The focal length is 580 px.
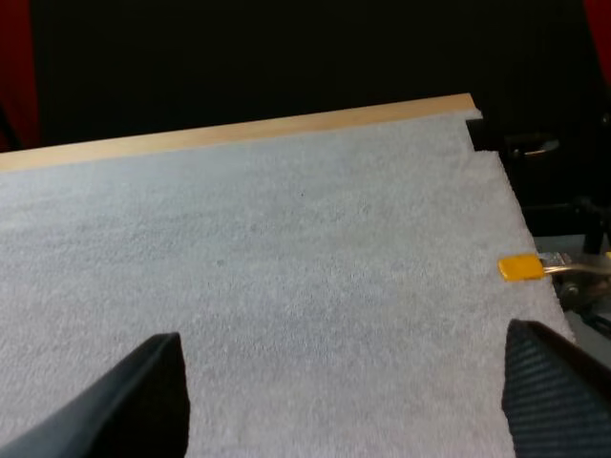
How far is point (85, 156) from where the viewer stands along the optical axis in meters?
0.602

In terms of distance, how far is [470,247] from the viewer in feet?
1.452

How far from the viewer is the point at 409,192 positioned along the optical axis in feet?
1.636

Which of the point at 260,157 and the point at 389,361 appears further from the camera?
the point at 260,157

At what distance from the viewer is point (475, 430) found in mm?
343

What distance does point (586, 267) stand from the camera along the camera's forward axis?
413 millimetres

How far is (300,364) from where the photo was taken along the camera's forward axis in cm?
39.7

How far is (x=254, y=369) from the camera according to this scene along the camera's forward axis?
1.312 feet

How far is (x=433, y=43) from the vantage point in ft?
2.447

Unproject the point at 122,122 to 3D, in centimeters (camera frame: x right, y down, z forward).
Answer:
(-28.1, -17.2, 86.7)

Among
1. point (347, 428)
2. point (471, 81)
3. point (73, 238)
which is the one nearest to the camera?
point (347, 428)

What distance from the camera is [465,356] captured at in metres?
0.378

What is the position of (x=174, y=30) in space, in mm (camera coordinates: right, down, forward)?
(-192, -289, 812)

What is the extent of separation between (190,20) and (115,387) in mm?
797

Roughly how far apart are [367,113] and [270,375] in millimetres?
322

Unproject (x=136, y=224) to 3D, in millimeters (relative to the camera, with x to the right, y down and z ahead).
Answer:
(-160, -12, 527)

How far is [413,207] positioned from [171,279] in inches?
8.19

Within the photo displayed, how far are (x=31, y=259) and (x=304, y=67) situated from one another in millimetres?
430

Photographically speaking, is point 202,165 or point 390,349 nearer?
point 390,349

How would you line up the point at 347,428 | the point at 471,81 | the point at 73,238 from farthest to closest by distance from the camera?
1. the point at 471,81
2. the point at 73,238
3. the point at 347,428

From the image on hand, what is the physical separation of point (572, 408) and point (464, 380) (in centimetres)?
29.0

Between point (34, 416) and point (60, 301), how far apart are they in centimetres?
10.3
